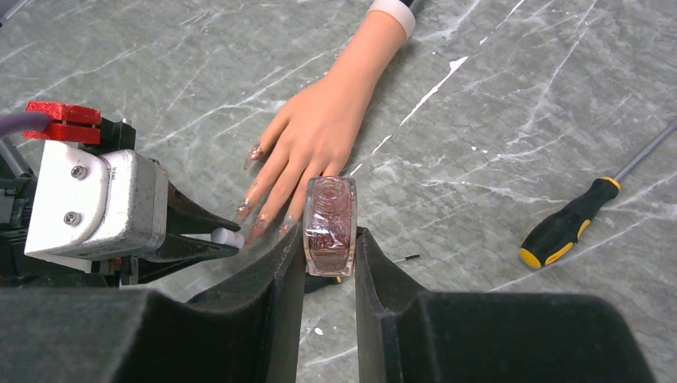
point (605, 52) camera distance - 33.3 centimeters
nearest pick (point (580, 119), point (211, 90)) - Point (580, 119)
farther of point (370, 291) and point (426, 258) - Point (426, 258)
